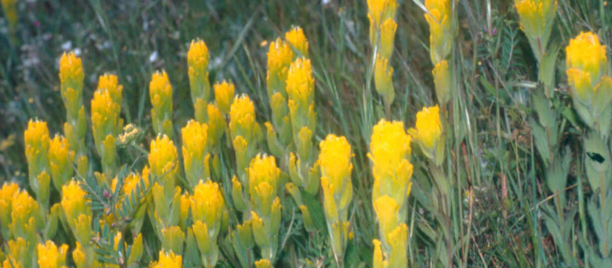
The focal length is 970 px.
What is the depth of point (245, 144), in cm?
92.1
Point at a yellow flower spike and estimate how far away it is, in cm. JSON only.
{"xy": [388, 156], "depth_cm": 77.9}
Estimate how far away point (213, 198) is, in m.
0.855
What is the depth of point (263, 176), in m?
0.864
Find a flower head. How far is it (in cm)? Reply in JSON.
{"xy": [242, 118], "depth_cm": 92.5}
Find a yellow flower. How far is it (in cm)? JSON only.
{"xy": [301, 95], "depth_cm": 89.4}
